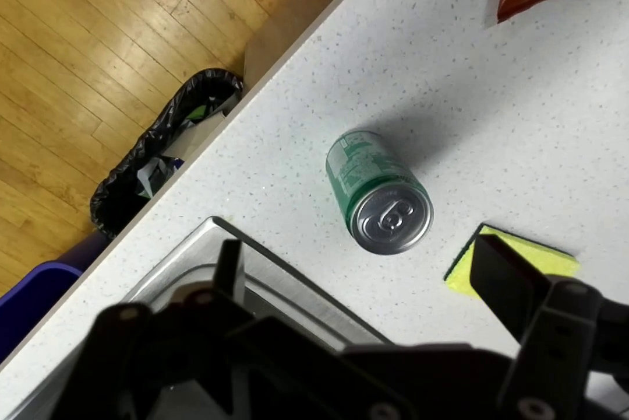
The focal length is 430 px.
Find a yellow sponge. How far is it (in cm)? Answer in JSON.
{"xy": [550, 260], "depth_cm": 41.3}
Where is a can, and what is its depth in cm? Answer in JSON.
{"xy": [384, 202], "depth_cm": 27.1}
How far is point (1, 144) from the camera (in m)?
1.30
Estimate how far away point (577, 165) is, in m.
0.38
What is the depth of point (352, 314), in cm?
45.0
